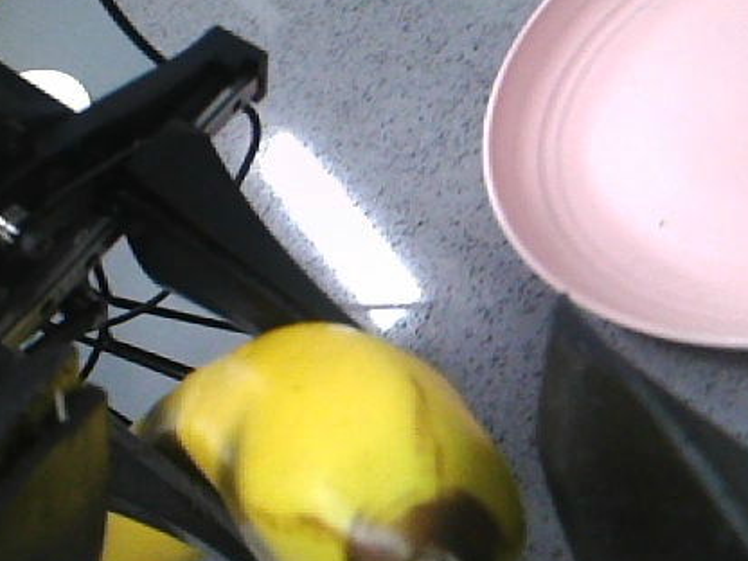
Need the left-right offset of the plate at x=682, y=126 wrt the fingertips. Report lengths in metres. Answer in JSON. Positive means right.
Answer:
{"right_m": 0.134}
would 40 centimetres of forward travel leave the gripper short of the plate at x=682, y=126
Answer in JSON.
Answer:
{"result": false}
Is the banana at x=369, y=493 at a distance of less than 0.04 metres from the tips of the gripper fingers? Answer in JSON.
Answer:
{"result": true}
